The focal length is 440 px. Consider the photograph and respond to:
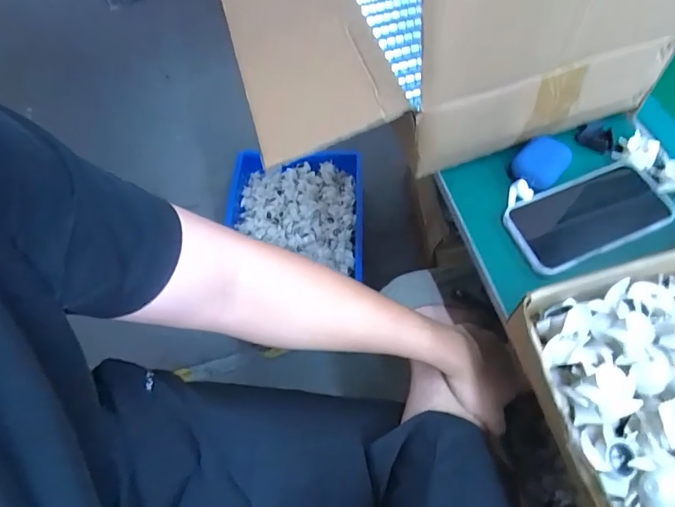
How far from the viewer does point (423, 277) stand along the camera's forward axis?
57.7 cm

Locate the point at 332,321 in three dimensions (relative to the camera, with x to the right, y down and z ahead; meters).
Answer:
(-0.003, 0.063, 0.416)

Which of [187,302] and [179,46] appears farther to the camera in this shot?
[179,46]

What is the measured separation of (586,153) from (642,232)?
0.116 metres

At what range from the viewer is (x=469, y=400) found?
46.5 centimetres

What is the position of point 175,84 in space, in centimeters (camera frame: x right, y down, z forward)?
(-59.8, -63.9, 170.3)

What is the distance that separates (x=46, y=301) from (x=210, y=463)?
10.07 inches

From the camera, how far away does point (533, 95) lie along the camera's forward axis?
0.375 m

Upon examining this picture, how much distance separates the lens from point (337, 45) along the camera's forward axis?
0.420m

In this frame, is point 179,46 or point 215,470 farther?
point 179,46

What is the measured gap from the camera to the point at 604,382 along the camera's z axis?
0.298m

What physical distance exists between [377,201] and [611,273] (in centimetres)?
103.5

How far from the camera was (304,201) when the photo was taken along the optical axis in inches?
46.15

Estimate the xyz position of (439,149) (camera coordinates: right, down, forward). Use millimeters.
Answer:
(102, -104, 420)

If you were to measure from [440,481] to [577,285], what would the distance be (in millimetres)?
222

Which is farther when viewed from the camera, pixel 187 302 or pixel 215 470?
pixel 215 470

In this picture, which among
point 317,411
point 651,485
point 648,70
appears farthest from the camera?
point 317,411

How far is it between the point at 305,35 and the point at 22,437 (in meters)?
0.389

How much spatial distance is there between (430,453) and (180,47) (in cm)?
170.5

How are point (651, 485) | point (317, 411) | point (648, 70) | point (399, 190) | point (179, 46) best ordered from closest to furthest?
point (651, 485) → point (648, 70) → point (317, 411) → point (399, 190) → point (179, 46)

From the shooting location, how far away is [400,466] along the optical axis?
432 mm

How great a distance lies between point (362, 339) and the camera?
43.7cm

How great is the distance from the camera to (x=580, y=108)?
418 mm
